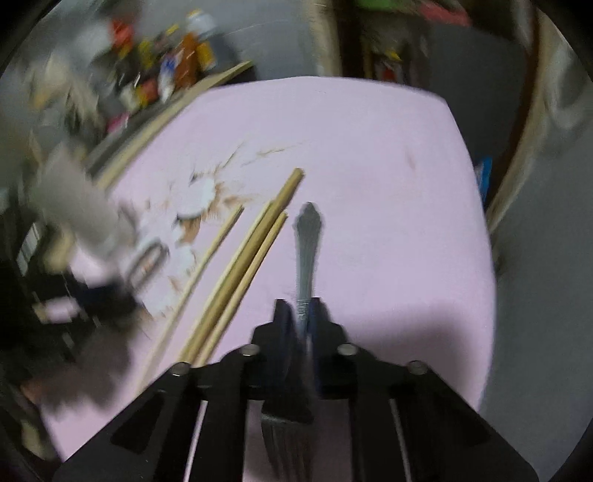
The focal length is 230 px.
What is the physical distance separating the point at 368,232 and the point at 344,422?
0.114 metres

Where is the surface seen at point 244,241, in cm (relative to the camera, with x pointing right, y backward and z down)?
(-3.6, -16.1, -0.5)

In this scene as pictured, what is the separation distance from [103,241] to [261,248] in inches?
6.94

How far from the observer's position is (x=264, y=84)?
0.313m

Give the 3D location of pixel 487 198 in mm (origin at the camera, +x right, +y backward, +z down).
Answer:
(863, -724, -216)

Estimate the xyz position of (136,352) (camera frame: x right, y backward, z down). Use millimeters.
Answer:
(-122, -132, 81)

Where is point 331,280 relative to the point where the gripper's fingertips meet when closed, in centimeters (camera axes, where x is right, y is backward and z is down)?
(2.1, -0.2, -1.8)

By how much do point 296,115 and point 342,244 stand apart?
18.0 cm

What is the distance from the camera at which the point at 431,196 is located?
0.144 m

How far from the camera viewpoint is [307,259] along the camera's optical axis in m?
0.139

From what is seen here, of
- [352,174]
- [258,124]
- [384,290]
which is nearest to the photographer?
[384,290]

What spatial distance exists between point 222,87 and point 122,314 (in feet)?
1.442

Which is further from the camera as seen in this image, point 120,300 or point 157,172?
point 157,172

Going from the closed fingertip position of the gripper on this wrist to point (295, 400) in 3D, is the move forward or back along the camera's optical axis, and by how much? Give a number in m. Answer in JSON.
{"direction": "back", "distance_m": 0.033}

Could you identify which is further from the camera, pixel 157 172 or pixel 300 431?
pixel 157 172

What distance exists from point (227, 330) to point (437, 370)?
0.405ft

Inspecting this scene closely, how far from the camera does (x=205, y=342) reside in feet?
0.420

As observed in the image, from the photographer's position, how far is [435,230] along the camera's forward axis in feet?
0.426

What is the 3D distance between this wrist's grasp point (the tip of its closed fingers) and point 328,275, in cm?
2.8

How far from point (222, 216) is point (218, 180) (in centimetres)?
4.8

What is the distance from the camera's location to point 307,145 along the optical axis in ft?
0.661

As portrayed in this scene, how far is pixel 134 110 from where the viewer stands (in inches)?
22.37

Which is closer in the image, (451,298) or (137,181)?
(451,298)

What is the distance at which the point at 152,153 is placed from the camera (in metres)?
0.294

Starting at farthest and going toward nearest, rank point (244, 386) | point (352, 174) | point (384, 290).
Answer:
1. point (352, 174)
2. point (384, 290)
3. point (244, 386)

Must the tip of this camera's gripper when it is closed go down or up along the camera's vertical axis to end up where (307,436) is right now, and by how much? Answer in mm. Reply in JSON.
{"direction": "down", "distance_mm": 60}

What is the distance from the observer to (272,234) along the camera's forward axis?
0.158m
